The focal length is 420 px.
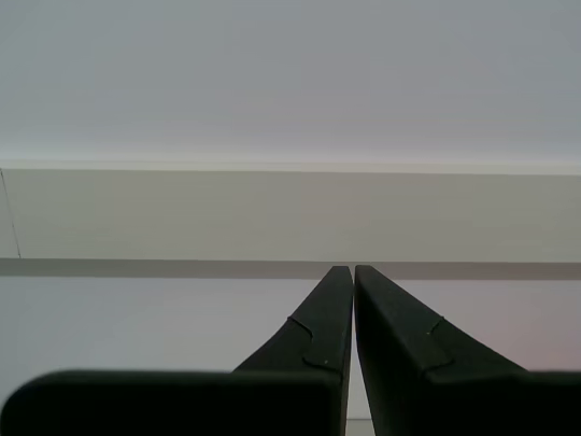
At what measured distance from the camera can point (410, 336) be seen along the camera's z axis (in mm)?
66

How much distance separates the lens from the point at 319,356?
61 millimetres

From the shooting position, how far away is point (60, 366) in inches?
24.89

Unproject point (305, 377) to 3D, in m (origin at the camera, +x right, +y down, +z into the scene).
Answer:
(0.001, 0.013, 0.035)

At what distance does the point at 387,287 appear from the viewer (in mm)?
88

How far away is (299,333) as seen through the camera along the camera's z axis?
6.9 centimetres

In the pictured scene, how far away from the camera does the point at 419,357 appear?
0.060 m

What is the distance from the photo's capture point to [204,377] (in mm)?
35

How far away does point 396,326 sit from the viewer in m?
0.070

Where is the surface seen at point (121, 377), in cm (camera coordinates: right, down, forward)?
(-1.4, 1.3, 3.5)

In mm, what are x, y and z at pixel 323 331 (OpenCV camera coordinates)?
(5, 19, 69)

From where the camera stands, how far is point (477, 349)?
6.1 cm
